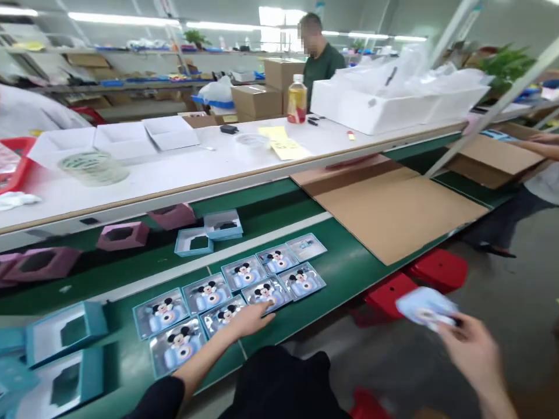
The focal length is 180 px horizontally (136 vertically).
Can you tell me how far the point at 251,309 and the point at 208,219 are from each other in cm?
50.2

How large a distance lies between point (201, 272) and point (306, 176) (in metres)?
0.869

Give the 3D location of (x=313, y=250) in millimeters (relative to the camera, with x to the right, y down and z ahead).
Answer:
(139, 218, 725)

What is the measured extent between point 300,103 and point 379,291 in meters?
1.217

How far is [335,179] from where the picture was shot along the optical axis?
45.44 inches

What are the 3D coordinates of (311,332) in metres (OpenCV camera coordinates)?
(0.209, 1.065, 1.180)

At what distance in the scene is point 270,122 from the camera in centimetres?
72.8

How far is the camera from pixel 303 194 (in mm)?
1072

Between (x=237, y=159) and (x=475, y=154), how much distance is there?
4.737 feet

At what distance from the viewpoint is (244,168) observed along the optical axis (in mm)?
490

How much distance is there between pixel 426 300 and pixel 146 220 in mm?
1013

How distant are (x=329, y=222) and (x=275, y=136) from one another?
0.535 m

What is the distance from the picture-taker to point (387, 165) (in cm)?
122.7

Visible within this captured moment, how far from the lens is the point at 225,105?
249.6 cm

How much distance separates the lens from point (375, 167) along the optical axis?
3.993ft

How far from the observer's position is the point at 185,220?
89.9 centimetres

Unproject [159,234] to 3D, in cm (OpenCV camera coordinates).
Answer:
(-58.2, 16.0, 94.0)

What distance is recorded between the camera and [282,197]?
1051mm
